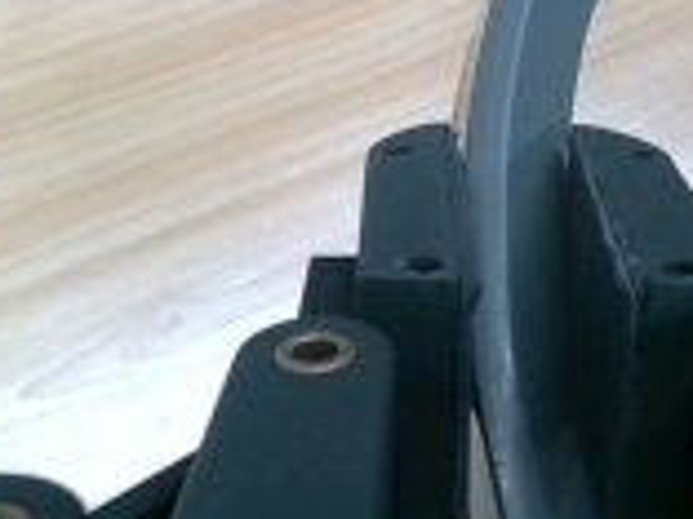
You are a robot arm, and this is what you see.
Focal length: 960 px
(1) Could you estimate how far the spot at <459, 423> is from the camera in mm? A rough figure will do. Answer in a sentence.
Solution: From where the picture was taken, the spot at <459, 423> is about 87 mm away.
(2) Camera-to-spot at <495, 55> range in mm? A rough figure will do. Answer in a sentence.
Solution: From the viewpoint of this photo, the spot at <495, 55> is 109 mm away.
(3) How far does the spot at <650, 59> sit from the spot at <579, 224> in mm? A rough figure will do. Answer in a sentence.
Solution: A string stretched from the spot at <579, 224> to the spot at <650, 59> would measure 422 mm.
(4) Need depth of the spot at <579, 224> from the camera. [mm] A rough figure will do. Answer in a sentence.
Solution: In this image, the depth of the spot at <579, 224> is roughly 97 mm.
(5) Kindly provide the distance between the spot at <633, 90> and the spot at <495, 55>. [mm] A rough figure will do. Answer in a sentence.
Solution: The spot at <633, 90> and the spot at <495, 55> sit about 392 mm from each other.
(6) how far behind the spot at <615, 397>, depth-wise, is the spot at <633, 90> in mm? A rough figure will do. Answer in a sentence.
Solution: The additional distance from the camera to the spot at <633, 90>, beyond the spot at <615, 397>, is 391 mm.
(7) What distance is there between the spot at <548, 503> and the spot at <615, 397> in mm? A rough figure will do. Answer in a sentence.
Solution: Taking depth into account, the spot at <548, 503> and the spot at <615, 397> are 13 mm apart.
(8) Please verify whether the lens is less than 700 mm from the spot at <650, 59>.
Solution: yes
